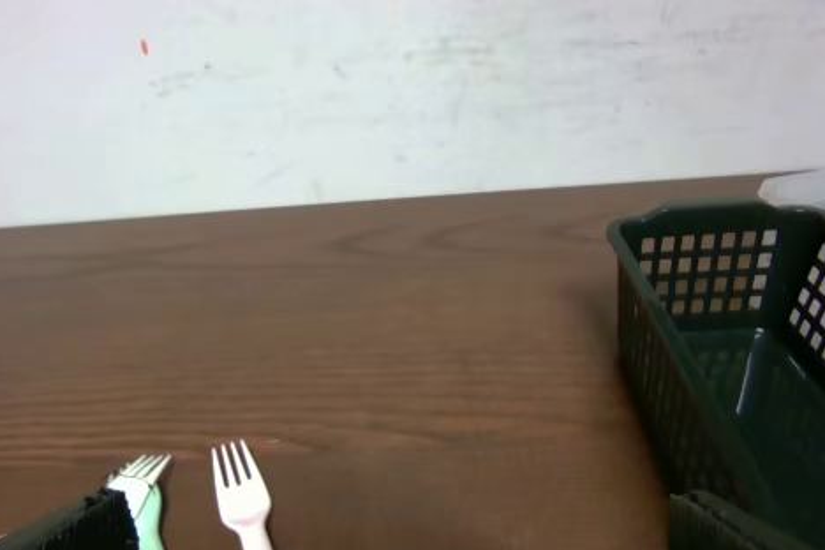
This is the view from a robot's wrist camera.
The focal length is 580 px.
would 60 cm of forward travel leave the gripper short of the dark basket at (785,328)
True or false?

false

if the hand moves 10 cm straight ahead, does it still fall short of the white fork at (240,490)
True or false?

true

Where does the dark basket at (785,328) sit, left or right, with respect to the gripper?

It's right for the dark basket at (785,328).

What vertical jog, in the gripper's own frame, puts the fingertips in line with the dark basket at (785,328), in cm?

Go 9.5 cm down.

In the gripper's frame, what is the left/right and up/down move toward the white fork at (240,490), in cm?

Move 8.1 cm to the left and 14.6 cm down.

